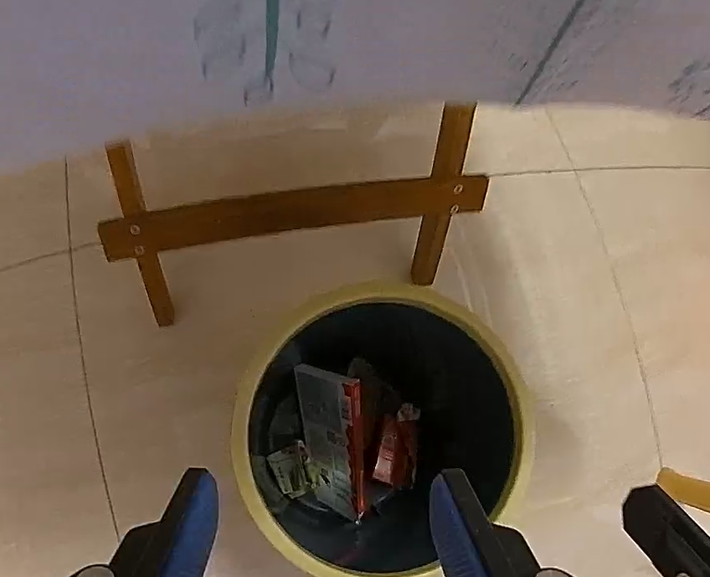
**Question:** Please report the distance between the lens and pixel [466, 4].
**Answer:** The estimated depth of pixel [466, 4] from the camera is 11.9 cm.

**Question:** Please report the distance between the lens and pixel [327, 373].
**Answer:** The estimated depth of pixel [327, 373] from the camera is 50.9 cm.

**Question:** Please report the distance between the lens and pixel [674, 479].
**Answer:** The estimated depth of pixel [674, 479] from the camera is 64.1 cm.

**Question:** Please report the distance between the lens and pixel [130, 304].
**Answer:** The estimated depth of pixel [130, 304] from the camera is 60.6 cm.

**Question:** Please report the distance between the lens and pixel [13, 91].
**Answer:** The estimated depth of pixel [13, 91] from the camera is 10.7 cm.

